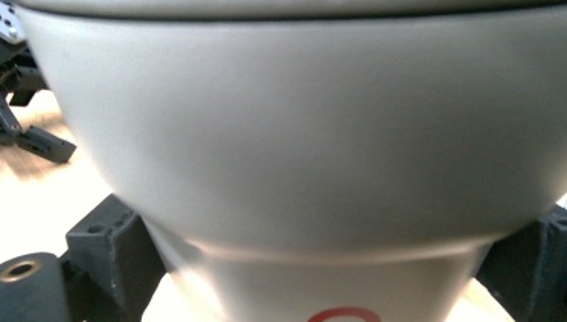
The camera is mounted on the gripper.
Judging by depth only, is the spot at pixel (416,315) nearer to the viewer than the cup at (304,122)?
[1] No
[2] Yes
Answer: 1
